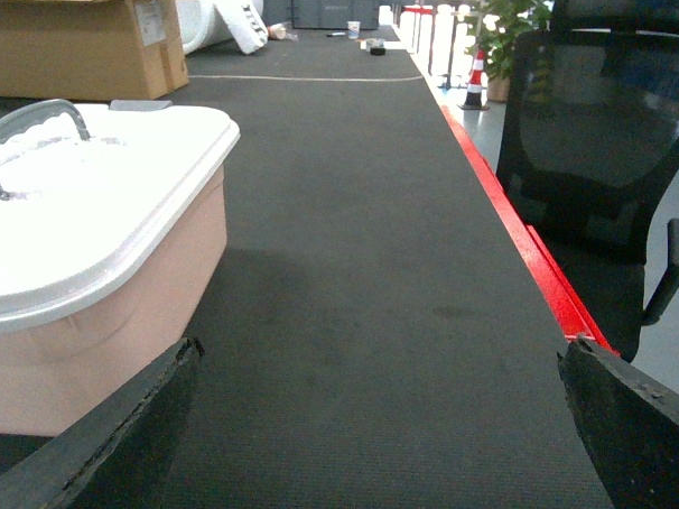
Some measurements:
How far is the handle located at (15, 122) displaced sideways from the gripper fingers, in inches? Looks like 9.7 in left.
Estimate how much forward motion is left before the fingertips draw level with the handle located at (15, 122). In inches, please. That'd be 9.6 in.
